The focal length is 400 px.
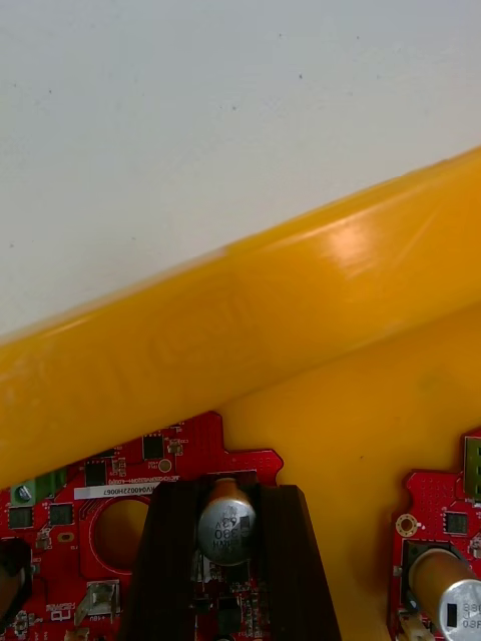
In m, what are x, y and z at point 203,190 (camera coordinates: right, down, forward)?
(-0.007, -0.033, 0.107)

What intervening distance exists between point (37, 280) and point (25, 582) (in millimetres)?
84

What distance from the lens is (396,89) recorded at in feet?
0.348

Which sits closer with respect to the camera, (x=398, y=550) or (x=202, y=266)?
(x=202, y=266)

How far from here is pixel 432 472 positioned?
0.109m

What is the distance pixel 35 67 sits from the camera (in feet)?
0.344

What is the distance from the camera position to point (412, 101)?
0.106 meters

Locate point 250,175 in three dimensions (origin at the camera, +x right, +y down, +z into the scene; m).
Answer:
(0.005, -0.037, 0.107)

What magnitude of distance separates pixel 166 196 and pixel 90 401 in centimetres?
7.6

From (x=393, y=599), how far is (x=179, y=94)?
148 millimetres

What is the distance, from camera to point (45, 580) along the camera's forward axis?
11.0 cm

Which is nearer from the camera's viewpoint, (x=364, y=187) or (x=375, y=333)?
(x=375, y=333)

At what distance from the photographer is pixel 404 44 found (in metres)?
0.105

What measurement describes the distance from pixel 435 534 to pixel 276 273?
0.344 ft

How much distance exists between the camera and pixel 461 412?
0.111 m

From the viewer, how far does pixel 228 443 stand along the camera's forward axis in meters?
0.112

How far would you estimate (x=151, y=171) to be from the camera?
0.107 metres

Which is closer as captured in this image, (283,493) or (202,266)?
(202,266)

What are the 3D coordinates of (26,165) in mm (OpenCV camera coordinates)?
(-56, -40, 107)

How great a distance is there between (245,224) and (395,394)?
0.064 metres

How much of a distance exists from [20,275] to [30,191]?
2.3 cm
